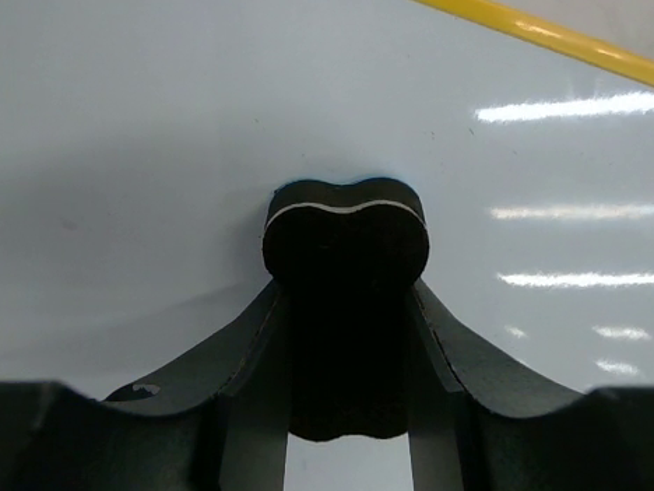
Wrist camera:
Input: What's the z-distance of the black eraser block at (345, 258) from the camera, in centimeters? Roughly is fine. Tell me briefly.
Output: About 13 centimetres from the camera.
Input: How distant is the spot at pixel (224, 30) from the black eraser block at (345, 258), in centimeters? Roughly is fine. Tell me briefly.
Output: Somewhere around 6 centimetres.
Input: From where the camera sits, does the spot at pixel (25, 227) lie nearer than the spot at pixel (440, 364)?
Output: No.
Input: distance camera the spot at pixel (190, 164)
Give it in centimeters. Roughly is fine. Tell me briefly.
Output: That's 14 centimetres.
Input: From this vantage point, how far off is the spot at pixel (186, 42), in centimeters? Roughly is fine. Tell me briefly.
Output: Estimated at 13 centimetres.
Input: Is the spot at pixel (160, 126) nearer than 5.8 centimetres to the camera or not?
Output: No.
